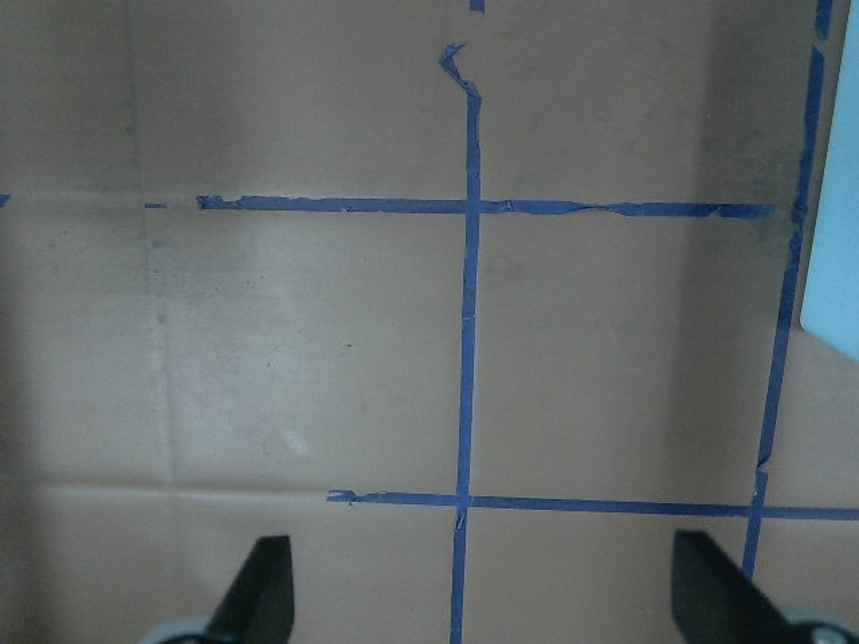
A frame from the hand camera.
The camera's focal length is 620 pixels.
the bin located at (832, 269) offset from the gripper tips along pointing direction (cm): 27
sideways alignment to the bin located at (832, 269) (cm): right: 26
